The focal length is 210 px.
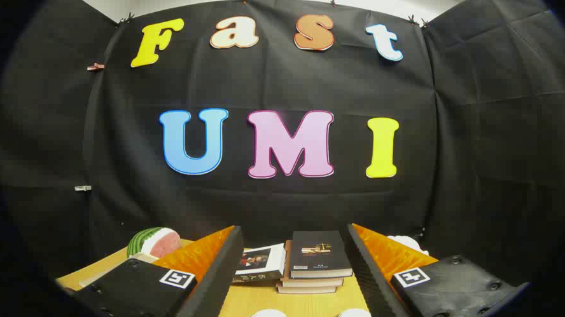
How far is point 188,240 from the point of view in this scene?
798mm

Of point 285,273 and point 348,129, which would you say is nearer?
point 285,273

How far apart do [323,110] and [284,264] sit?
0.694 m

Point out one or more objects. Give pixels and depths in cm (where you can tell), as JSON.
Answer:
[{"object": "glossy magazine", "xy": [258, 262], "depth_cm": 53.4}, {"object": "counter", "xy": [305, 312]}, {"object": "watermelon-slice toy", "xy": [153, 241], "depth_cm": 53.8}]

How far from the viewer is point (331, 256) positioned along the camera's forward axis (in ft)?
1.704

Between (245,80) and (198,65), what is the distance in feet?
0.837

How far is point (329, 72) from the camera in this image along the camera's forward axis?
2.781ft

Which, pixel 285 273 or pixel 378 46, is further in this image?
pixel 378 46

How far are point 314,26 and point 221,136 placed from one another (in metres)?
0.764

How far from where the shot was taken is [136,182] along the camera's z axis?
0.836m

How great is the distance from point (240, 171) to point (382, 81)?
81.1cm

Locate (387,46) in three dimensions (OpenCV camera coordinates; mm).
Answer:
(544, -665, 838)

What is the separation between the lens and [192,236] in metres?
0.862

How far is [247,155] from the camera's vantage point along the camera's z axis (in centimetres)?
86.8

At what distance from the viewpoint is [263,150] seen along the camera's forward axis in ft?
2.847

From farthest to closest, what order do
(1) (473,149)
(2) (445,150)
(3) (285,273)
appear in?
1. (2) (445,150)
2. (1) (473,149)
3. (3) (285,273)

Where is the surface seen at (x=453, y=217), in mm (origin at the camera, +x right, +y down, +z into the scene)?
(844, 370, 749)

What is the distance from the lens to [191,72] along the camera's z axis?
0.834 metres
